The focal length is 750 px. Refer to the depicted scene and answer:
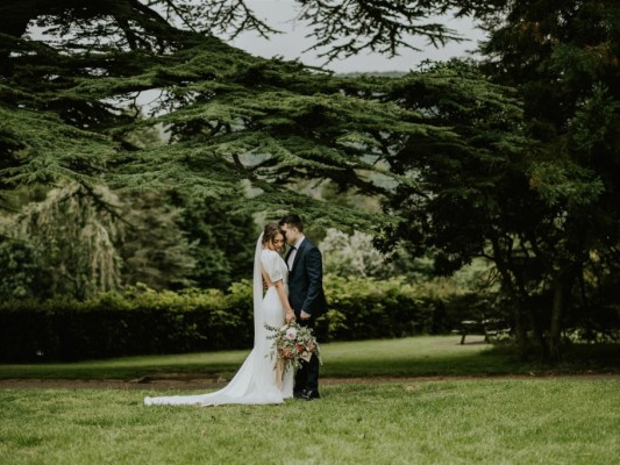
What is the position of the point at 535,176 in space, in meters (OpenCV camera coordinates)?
(3.66, -0.92, 12.08)

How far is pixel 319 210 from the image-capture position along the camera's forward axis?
33.0ft

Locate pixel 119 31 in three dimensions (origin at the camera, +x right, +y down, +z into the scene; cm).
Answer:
(-372, -391, 1465)

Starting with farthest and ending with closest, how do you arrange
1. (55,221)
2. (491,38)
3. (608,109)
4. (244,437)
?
1. (55,221)
2. (491,38)
3. (608,109)
4. (244,437)

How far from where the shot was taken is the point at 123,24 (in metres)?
14.4

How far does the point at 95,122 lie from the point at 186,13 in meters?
4.18

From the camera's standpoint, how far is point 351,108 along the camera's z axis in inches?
438

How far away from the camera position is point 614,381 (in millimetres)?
10540

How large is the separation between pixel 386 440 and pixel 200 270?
35.6 metres

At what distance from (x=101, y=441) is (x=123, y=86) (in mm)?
6514

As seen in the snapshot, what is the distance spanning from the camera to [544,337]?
17.8 meters

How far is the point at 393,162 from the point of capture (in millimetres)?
13539

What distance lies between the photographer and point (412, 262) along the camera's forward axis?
41.2 meters

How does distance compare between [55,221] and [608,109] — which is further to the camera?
[55,221]

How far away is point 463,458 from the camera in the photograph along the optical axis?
6.07 meters

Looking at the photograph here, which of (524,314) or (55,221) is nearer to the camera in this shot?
(524,314)

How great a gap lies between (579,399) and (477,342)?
17811 mm

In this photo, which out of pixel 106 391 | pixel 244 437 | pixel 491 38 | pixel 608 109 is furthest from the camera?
pixel 491 38

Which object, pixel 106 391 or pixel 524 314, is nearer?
pixel 106 391

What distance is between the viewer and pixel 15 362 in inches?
887

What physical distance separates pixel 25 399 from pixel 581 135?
9744 mm

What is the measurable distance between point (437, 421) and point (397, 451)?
1291 mm

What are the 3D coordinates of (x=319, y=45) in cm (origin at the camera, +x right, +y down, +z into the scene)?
(19, -388, 1554)
